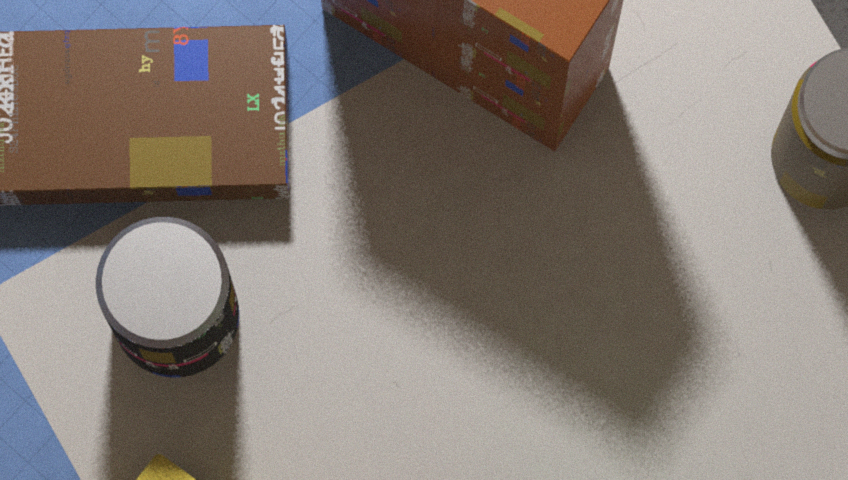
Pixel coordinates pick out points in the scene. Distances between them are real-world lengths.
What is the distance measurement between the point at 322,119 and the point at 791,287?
29.3cm

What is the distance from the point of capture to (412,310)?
1.933 metres

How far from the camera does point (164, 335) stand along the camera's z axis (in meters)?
1.818

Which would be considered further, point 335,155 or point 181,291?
point 335,155

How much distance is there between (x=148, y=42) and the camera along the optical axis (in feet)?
6.321

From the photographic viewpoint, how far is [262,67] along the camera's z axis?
1923mm

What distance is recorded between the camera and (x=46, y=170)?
191.1 centimetres

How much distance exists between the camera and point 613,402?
6.305 ft

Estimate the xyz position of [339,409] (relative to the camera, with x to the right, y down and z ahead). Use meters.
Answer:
(-0.049, 0.098, 1.921)

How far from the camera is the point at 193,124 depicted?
1917 millimetres

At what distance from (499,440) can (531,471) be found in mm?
26

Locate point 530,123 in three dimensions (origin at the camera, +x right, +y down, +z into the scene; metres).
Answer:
(0.062, -0.068, 1.922)

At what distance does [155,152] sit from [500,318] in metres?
0.223

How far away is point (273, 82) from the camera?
1.922 m

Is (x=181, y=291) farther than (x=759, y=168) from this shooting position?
No

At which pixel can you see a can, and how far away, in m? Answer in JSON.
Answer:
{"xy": [168, 296], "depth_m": 1.823}

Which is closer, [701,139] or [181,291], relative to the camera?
[181,291]

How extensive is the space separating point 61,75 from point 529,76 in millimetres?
287
